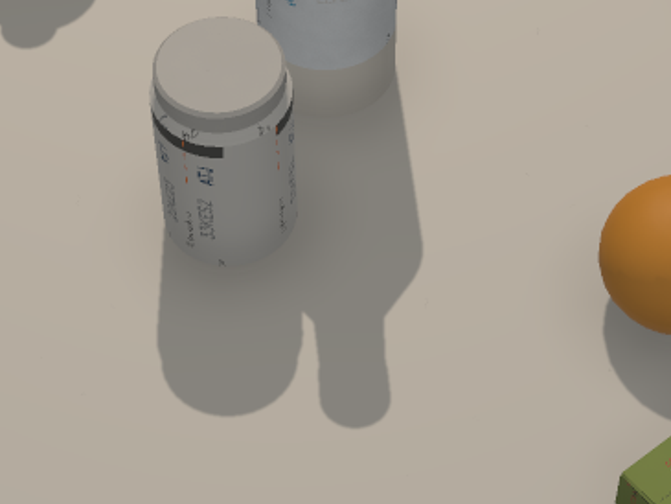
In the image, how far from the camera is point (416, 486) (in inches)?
40.98

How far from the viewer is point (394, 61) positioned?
1184 millimetres

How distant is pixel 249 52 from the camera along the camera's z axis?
1038 mm

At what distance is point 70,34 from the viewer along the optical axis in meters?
1.213

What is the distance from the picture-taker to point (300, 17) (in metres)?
1.112

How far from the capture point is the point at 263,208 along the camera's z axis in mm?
1080
